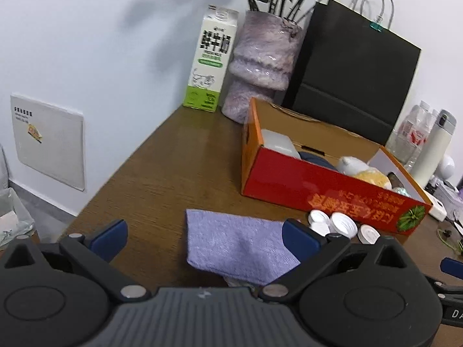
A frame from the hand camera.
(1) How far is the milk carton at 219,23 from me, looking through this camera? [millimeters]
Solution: The camera is 436 mm from the milk carton at 219,23.
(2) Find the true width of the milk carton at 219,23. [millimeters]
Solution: I'd put it at 72 mm.
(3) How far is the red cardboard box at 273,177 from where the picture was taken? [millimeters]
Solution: The red cardboard box at 273,177 sits about 274 mm away.
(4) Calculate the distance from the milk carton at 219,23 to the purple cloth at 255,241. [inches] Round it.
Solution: They're about 16 in apart.
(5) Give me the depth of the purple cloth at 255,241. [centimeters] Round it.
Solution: Approximately 21 cm.
